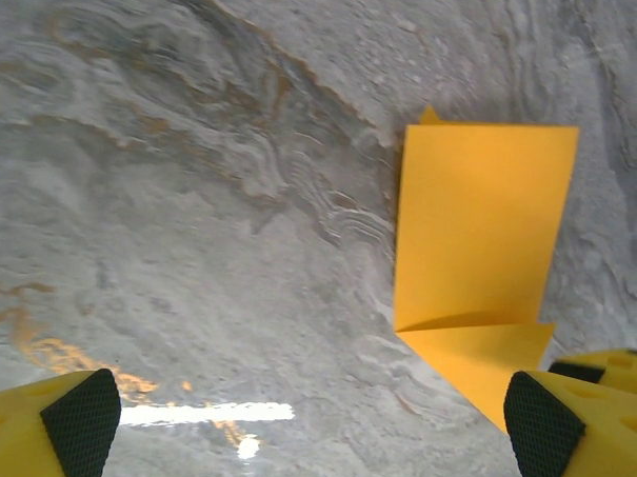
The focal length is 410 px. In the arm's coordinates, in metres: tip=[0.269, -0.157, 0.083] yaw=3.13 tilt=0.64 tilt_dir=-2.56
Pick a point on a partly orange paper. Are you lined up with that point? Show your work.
Partly orange paper: pixel (483, 185)
Where the gripper would land if lowered straight down: (209, 315)
Gap right in the picture ≈ 0.139 m
Gap up in the picture ≈ 0.049 m
Picture right, in the arm's axes = (cos(yaw), sin(yaw)) = (cos(3.13), sin(3.13)) = (-1.000, 0.012)
Picture up, in the arm's axes = (-sin(yaw), cos(yaw)) = (-0.012, -1.000)
Move = gap right · picture right + gap up · picture up = 0.139 · (-1.000, 0.012) + 0.049 · (-0.012, -1.000) = (-0.140, -0.047) m
Goal = tip + move = (0.269, -0.157) + (-0.140, -0.047) = (0.129, -0.204) m
Length of the move = √((-0.140)² + (-0.047)²) = 0.148 m
Lined up (within 0.02 m)? 0.148 ≥ 0.02, so no
